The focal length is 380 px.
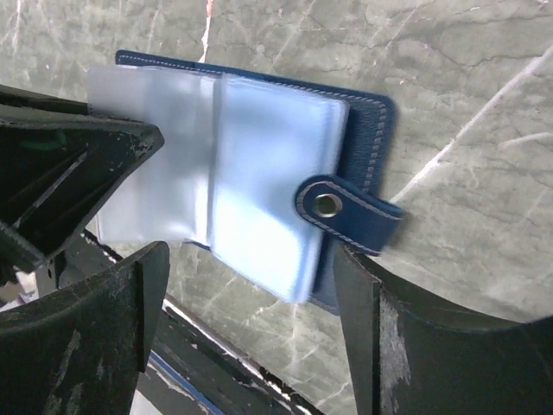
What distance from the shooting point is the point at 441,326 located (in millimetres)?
63

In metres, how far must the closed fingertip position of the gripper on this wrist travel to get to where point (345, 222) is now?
0.042

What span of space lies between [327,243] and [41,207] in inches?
4.93

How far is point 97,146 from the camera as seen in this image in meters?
0.160

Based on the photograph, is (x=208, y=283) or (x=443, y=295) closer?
(x=443, y=295)

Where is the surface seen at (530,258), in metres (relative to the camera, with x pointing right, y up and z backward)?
(0.090, -0.018, -0.134)

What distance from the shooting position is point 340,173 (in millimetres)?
162

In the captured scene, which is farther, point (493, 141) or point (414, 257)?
point (414, 257)

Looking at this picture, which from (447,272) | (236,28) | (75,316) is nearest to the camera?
(75,316)

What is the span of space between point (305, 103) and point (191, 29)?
0.256ft

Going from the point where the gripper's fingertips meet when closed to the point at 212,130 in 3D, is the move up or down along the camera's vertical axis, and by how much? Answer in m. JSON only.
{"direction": "up", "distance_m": 0.056}

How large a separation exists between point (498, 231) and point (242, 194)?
0.110 meters

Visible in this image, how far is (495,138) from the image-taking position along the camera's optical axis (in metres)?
0.129

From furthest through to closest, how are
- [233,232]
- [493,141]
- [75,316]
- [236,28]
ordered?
[233,232]
[236,28]
[493,141]
[75,316]

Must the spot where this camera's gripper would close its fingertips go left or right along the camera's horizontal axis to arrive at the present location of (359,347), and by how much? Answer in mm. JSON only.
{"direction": "right", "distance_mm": 33}

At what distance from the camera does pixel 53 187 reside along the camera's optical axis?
0.153 m

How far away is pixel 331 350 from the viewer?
0.643 feet

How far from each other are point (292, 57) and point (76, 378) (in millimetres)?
140

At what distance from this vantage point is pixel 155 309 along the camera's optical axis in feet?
0.420

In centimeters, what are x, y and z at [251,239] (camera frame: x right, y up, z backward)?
(-1.3, -1.6, -19.1)

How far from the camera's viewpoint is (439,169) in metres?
0.142

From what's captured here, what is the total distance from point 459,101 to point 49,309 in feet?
0.454

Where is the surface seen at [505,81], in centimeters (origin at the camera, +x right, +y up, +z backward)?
(7.4, 4.1, -12.3)

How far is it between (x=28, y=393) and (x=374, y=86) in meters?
0.140

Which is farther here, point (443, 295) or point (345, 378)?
point (345, 378)

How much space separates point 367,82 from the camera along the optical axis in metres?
0.147

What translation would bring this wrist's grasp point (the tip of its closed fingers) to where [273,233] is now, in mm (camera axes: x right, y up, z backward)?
(9, 5, -33)
